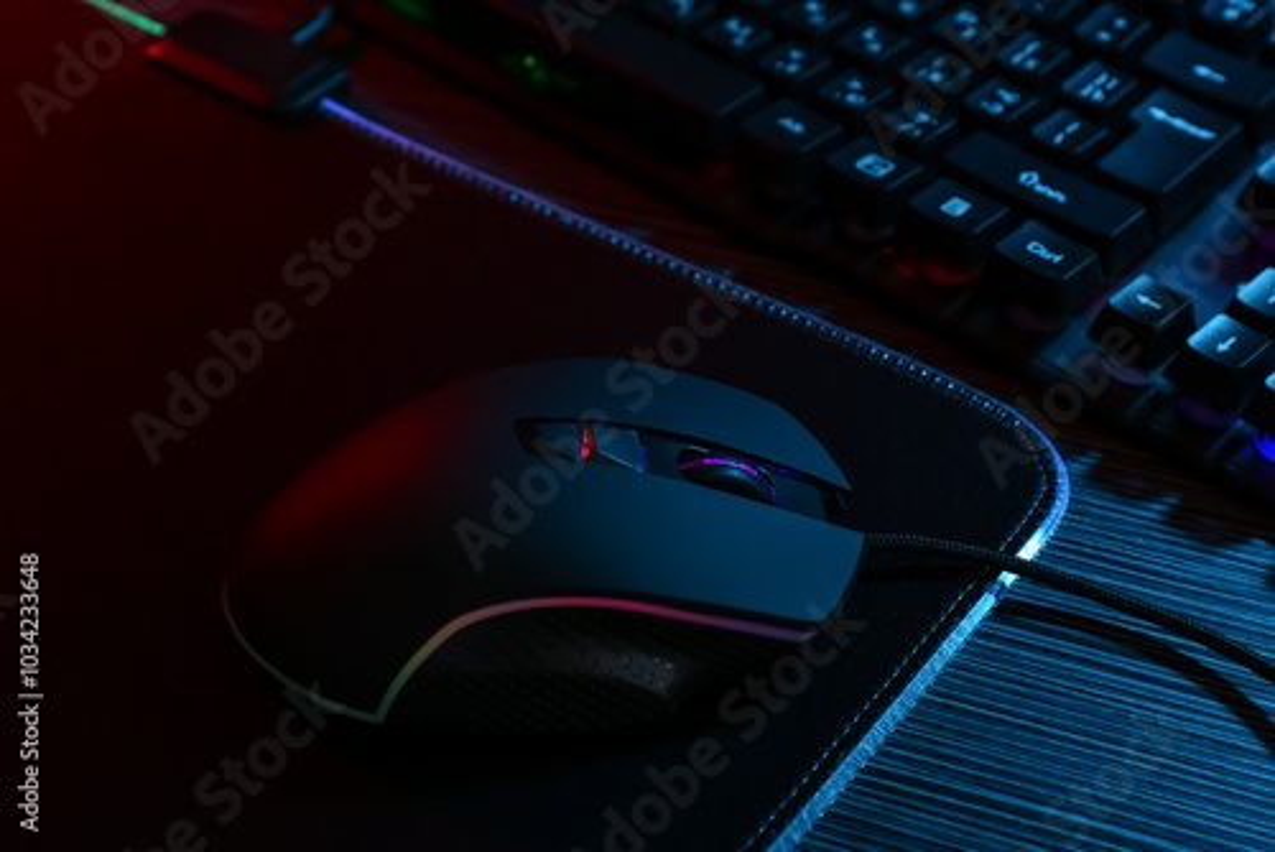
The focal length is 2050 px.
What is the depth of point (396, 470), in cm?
36.2
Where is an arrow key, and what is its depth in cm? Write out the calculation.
Position in the image: (1143, 325)
Opposite edges: (1100, 343), (1189, 302)
Span in pixels = √((1189 - 1100)² + (343 - 302)²) = 98 px
Actual span ≈ 1.9 cm
Depth = focal length · actual span / span in pixels = 2050 · 1.9 / 98 = 39.7 cm
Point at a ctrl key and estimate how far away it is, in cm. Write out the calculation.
Position in the image: (1044, 274)
Opposite edges: (993, 258), (1100, 286)
Span in pixels = √((1100 - 993)² + (286 - 258)²) = 111 px
Actual span ≈ 2.2 cm
Depth = focal length · actual span / span in pixels = 2050 · 2.2 / 111 = 40.6 cm
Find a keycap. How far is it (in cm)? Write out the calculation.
Position in the image: (1056, 197)
Opposite edges: (952, 146), (1148, 246)
Span in pixels = √((1148 - 952)² + (246 - 146)²) = 220 px
Actual span ≈ 4.5 cm
Depth = focal length · actual span / span in pixels = 2050 · 4.5 / 220 = 41.9 cm
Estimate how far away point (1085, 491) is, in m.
0.405
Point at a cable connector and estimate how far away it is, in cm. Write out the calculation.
Position in the image: (248, 62)
Opposite edges: (151, 44), (340, 88)
Span in pixels = √((340 - 151)² + (88 - 44)²) = 194 px
Actual span ≈ 4.6 cm
Depth = focal length · actual span / span in pixels = 2050 · 4.6 / 194 = 48.6 cm
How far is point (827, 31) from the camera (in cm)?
45.5
